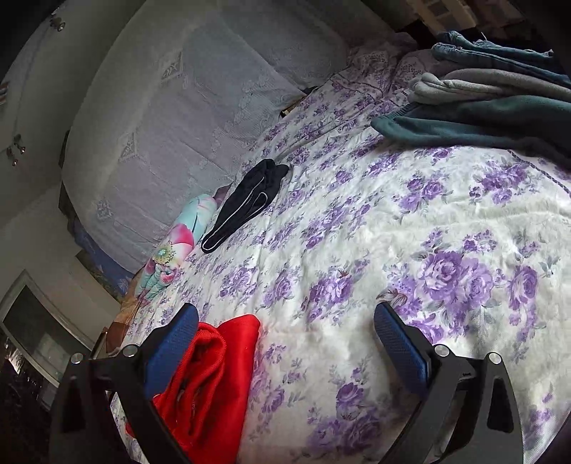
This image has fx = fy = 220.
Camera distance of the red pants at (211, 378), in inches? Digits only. 5.6
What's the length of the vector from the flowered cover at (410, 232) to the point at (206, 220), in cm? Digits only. 82.9
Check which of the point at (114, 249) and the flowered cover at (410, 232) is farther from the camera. point at (114, 249)
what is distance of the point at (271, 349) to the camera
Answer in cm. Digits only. 16.3
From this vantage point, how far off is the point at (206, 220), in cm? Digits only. 85.1
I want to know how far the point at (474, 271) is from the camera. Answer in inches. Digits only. 3.3
